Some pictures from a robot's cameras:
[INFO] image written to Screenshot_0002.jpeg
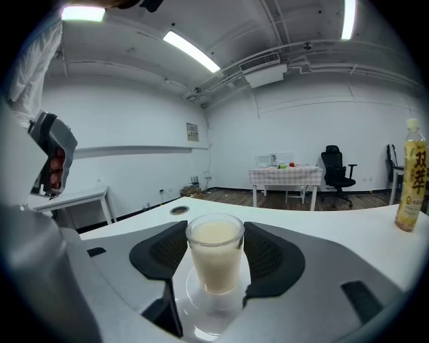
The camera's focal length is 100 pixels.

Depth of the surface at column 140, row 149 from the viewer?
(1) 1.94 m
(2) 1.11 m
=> (1)
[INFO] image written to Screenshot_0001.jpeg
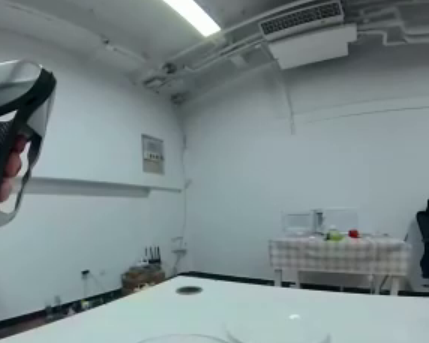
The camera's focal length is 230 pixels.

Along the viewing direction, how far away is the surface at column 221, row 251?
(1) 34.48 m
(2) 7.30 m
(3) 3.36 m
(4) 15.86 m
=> (3)
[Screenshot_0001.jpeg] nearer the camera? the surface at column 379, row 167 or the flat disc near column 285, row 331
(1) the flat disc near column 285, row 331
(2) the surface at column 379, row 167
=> (1)
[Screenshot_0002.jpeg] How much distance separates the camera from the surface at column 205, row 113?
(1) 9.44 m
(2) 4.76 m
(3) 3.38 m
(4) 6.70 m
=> (3)
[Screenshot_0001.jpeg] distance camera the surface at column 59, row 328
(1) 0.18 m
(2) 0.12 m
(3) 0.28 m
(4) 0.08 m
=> (3)
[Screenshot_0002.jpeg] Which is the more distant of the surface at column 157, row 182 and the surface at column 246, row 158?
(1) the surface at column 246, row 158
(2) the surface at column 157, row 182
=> (1)
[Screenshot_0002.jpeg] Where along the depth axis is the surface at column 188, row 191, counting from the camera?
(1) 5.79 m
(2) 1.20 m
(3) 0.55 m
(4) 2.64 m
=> (4)
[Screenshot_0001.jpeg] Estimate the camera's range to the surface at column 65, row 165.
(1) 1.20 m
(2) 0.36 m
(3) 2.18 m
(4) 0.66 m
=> (3)
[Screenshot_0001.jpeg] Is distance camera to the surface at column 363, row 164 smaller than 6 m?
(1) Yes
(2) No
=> (1)
